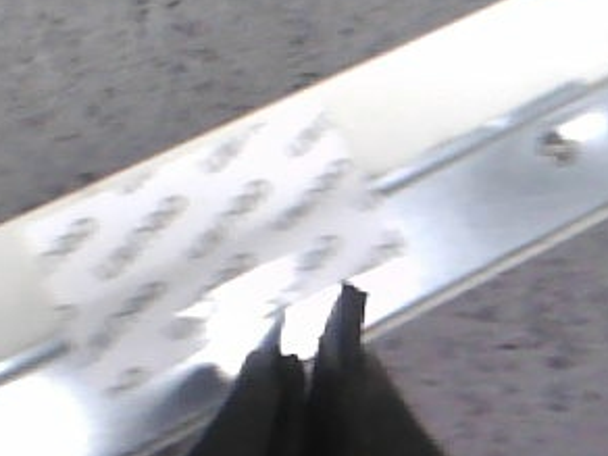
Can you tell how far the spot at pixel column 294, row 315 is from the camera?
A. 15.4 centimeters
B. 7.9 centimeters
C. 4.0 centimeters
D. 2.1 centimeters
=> A.
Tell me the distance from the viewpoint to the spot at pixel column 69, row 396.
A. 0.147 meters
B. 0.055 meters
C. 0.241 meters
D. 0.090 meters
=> A.
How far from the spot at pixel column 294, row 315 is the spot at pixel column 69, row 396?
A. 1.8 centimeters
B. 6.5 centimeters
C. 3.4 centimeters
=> C.
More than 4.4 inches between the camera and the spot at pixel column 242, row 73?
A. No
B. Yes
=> B.
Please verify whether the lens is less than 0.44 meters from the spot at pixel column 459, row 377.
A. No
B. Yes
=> B.
